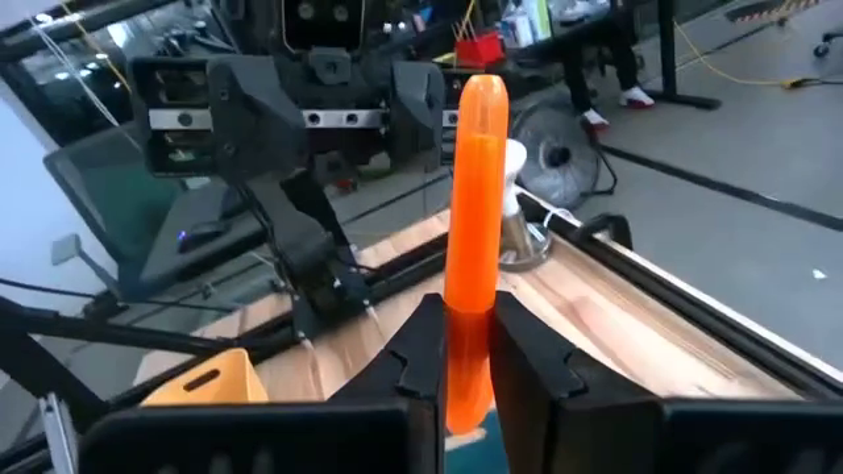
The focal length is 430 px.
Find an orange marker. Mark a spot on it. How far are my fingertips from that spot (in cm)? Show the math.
Where the fingertips would meet: pixel (470, 309), depth ≈ 10.9 cm
Orange marker: pixel (484, 100), depth ≈ 8.8 cm
Ahead = object depth - fingertip depth = 8.8 - 10.9 = -2.1 cm
Right of the fingertips ≈ 0.1 cm
Down from the fingertips ≈ -4.6 cm
Straight-line distance = √(ahead² + right² + down²) = √((-2.1)² + 0.1² + (-4.6)²) = 5.1 cm
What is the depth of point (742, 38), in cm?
348.9
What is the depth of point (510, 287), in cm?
60.4
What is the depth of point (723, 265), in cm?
164.4
